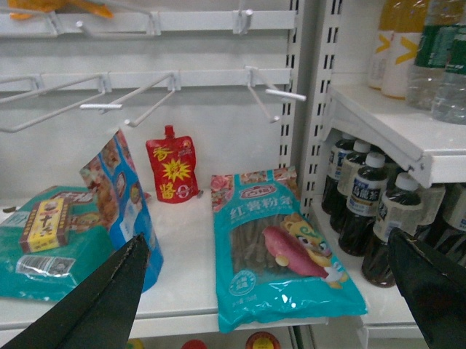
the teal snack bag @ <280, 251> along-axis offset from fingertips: 26 cm
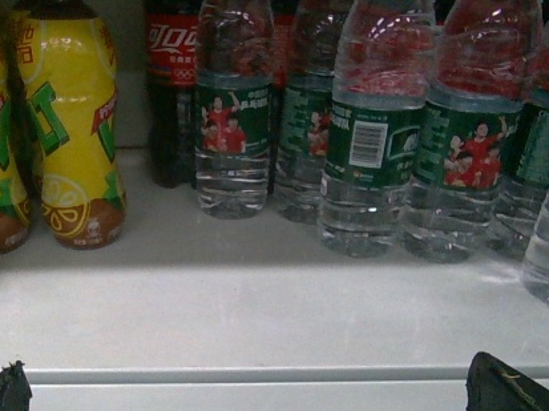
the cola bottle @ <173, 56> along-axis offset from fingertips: 41 cm
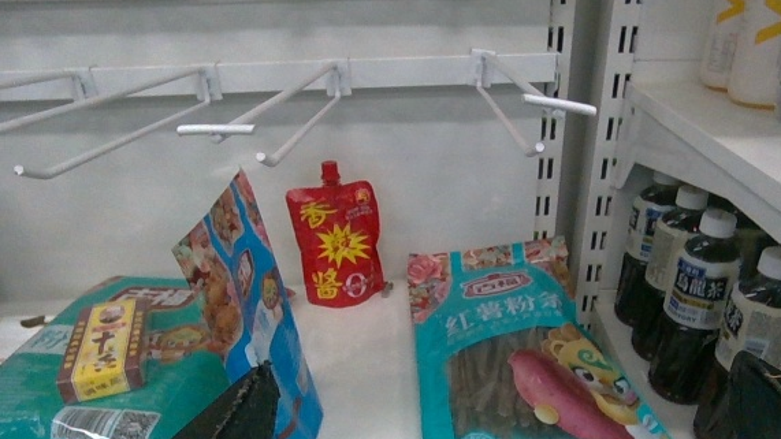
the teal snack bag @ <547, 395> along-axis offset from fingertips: 26 cm
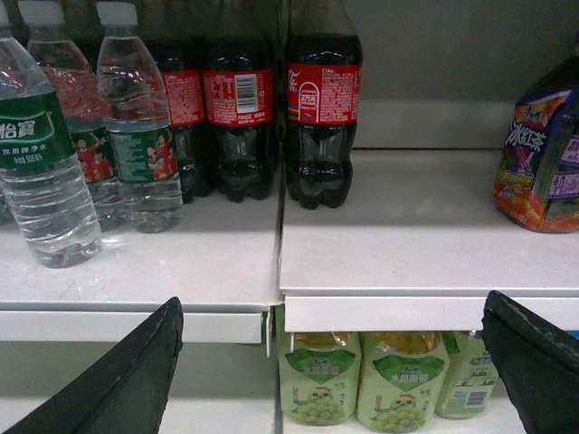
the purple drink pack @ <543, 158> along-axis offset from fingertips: 27 cm
